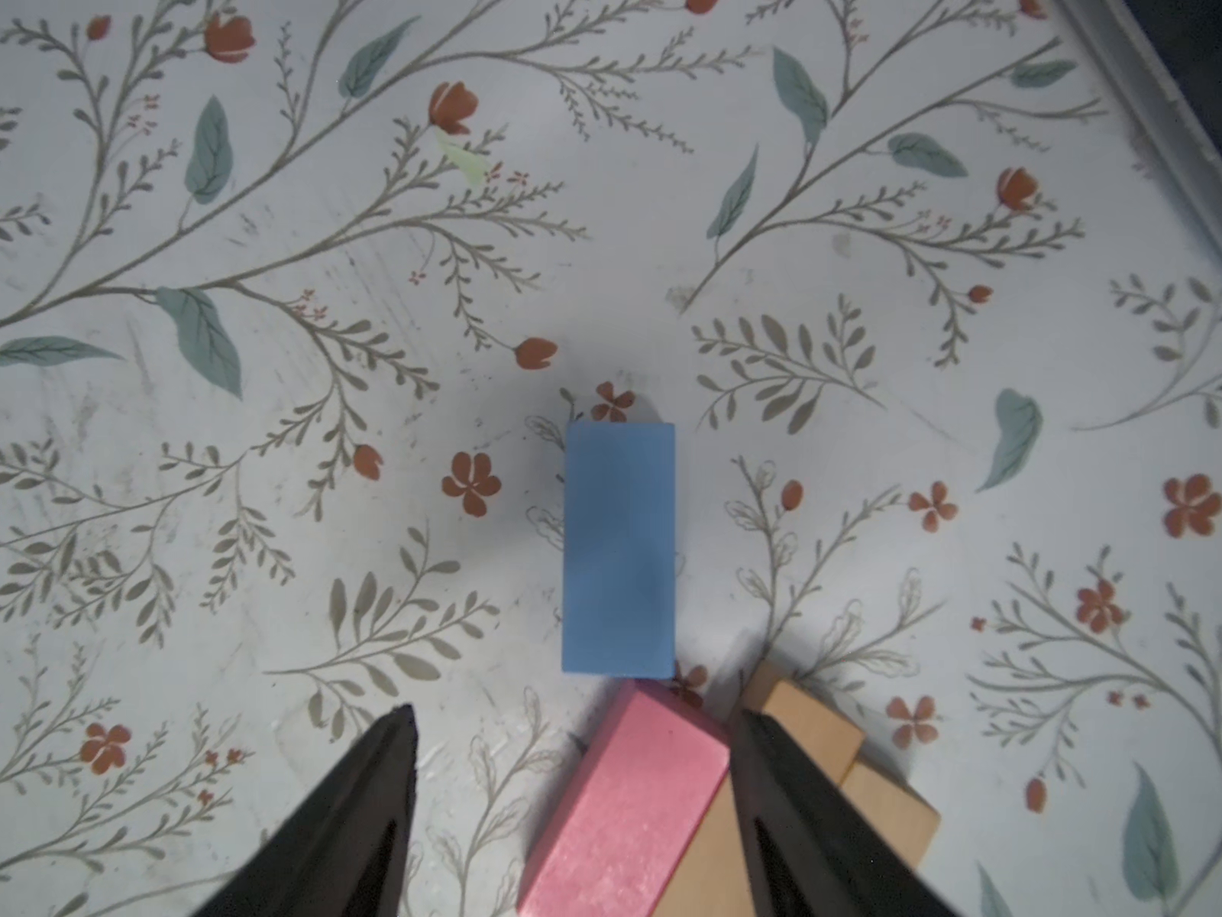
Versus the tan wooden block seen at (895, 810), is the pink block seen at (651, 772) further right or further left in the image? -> Left.
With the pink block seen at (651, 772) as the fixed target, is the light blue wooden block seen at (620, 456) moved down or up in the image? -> Down.
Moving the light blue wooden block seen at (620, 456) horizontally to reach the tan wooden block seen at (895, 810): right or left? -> Right.
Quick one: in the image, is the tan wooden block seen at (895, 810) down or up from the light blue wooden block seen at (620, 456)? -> Down.
